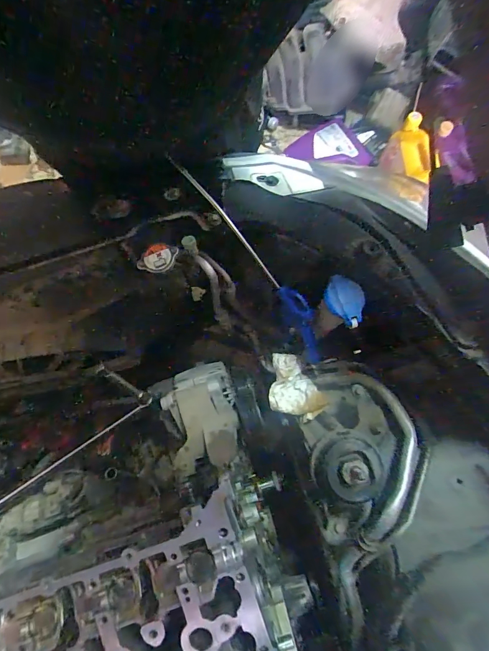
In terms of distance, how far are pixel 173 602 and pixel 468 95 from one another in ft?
4.724

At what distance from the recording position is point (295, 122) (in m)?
1.480

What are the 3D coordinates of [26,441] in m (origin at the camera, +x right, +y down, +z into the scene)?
(-0.412, 0.220, 0.683)

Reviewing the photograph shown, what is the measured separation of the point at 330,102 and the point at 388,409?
137.2 centimetres

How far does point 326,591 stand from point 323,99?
1594 mm

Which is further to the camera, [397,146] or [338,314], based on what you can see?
[397,146]

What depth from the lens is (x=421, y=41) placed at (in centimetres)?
129.7

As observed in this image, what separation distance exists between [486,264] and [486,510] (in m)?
0.304

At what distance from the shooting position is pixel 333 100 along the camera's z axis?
1449 millimetres

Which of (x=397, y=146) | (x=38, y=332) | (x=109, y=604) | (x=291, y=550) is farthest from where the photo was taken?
(x=397, y=146)

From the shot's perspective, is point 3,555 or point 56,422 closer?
point 3,555

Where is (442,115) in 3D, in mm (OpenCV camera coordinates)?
(628, -667, 1155)

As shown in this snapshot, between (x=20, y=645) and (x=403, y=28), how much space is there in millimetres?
1827

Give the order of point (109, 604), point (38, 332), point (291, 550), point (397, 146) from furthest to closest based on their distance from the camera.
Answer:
point (397, 146)
point (291, 550)
point (38, 332)
point (109, 604)

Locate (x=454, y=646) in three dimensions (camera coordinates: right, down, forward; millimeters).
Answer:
(230, 352, 397)

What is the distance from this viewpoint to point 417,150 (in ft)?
4.057

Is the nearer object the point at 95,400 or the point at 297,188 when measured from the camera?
the point at 297,188

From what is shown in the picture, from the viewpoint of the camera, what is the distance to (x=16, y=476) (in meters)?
0.658

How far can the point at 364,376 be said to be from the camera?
0.572 m

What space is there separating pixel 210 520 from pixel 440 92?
143.1 cm

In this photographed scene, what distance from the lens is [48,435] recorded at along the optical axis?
0.685 metres

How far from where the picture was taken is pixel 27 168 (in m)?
1.441

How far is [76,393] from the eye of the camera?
702mm
